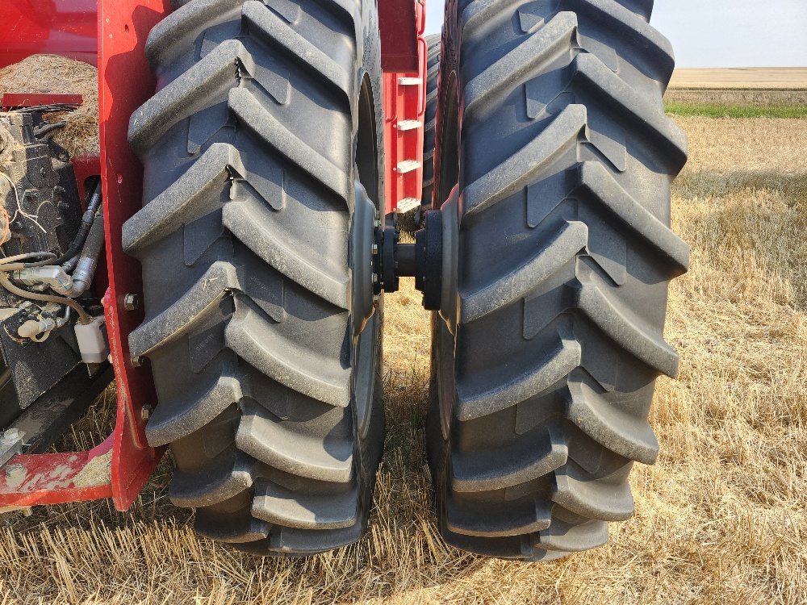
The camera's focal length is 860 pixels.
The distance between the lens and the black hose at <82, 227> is 7ft.
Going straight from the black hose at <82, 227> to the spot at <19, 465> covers 2ft.
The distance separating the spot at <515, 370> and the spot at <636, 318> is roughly 1ft.
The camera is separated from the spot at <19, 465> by 6ft.
